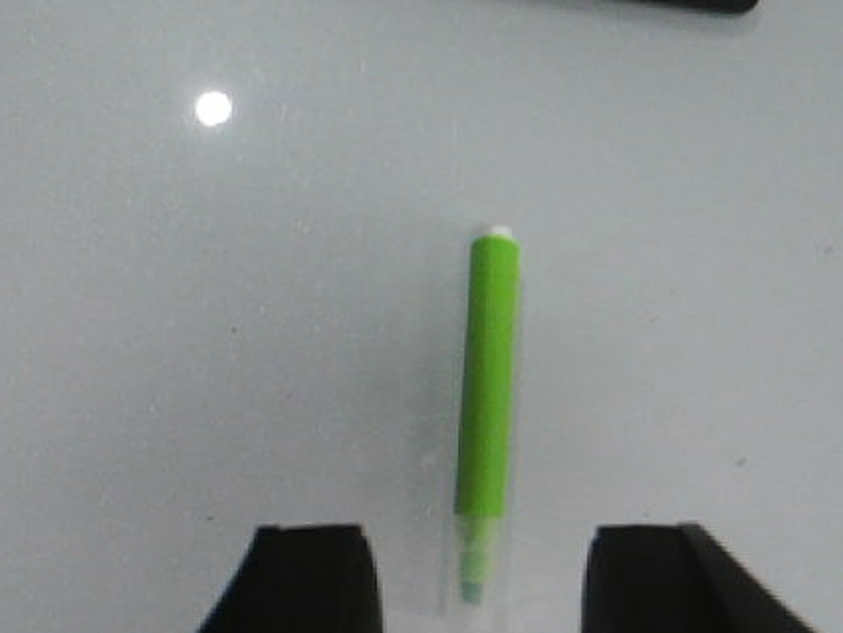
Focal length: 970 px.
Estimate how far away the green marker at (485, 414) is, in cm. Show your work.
Real span ≈ 12.1 cm
Edge pixels: (474, 604), (496, 230)
Apparent span = √((496 - 474)² + (604 - 230)²) = 375 px
Depth = focal length · real span / apparent span = 970 · 12.1 / 375 = 31.3 cm
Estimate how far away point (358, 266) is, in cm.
33.4
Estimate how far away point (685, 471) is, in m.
0.319
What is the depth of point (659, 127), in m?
0.354
